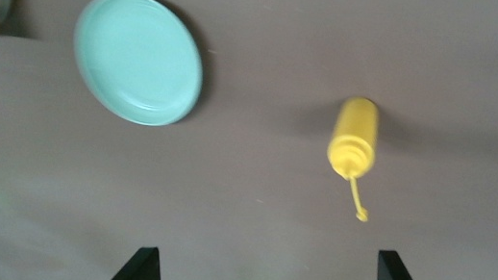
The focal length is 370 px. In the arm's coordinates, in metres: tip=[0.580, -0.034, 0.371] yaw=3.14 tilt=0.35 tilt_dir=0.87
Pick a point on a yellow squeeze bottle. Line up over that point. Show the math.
Yellow squeeze bottle: at (355, 135)
Going straight down, the gripper lands at: (349, 65)
Offset right in the picture ≈ 0.019 m
Offset up in the picture ≈ -0.047 m
Picture right, in the arm's axes = (cos(yaw), sin(yaw)) = (cos(3.14), sin(3.14)) = (-1.000, 0.002)
Picture up, in the arm's axes = (-sin(yaw), cos(yaw)) = (-0.002, -1.000)
Move = offset right · picture right + offset up · picture up = 0.019 · (-1.000, 0.002) + (-0.047) · (-0.002, -1.000) = (-0.019, 0.047) m
Goal = tip + move = (0.580, -0.034) + (-0.019, 0.047) = (0.561, 0.013) m
Distance to move = √((-0.019)² + 0.047²) = 0.051 m
Already lined up (within 0.02 m)? 0.051 ≥ 0.02, so no
